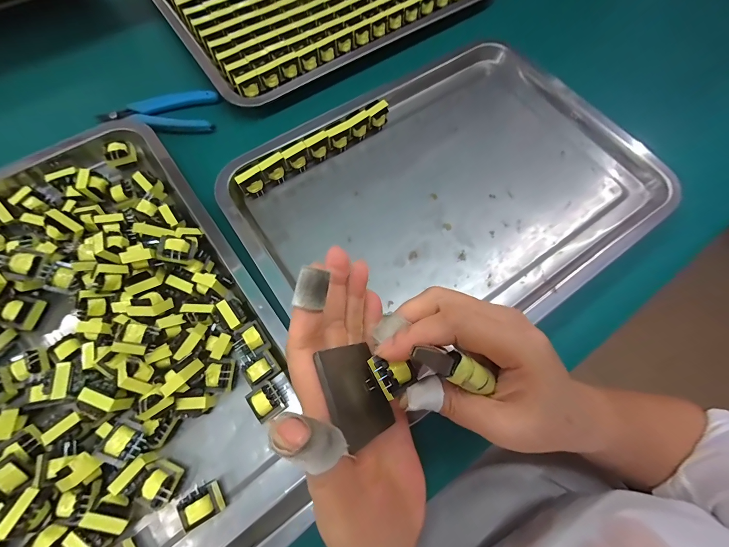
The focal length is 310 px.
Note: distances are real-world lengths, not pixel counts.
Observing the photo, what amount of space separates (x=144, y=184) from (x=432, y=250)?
0.881 feet

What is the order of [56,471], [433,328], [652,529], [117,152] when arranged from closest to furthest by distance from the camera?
[433,328]
[652,529]
[56,471]
[117,152]

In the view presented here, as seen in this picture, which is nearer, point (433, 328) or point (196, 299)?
point (433, 328)

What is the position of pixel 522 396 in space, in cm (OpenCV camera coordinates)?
(8.1, 6.3, 15.6)

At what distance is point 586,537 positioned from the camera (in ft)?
0.62

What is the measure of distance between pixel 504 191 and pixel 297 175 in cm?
21.0

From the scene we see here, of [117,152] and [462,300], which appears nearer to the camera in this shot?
[462,300]

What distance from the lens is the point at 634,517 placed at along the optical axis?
0.18 meters

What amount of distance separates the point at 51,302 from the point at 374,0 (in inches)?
18.31

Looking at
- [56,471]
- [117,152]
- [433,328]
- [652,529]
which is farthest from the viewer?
[117,152]

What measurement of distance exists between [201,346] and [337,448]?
158mm

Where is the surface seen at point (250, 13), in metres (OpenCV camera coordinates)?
(-0.134, -0.303, 0.359)

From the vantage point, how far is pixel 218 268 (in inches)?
10.66

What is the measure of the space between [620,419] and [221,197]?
0.35m

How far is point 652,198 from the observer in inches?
11.70

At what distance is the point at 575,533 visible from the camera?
0.637 feet

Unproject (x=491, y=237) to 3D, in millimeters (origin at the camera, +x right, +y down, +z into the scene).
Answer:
(121, -34, 292)

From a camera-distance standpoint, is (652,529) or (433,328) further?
(652,529)

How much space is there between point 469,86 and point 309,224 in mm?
256

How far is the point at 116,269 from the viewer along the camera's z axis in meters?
0.24

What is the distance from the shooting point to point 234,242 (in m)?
0.26

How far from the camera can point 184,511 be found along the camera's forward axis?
19.9cm

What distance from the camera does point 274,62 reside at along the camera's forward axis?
331 mm
